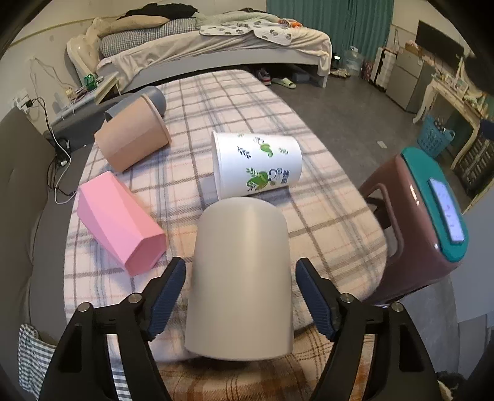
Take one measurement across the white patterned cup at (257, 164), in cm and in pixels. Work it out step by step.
Actual size ≈ 5.6 cm
Edges: (255, 133), (259, 192)
Size in the image = sqrt((259 - 255)^2 + (192 - 133)^2) = 59 px
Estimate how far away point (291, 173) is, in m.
0.18
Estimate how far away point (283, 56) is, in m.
1.15
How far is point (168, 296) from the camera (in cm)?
7.8
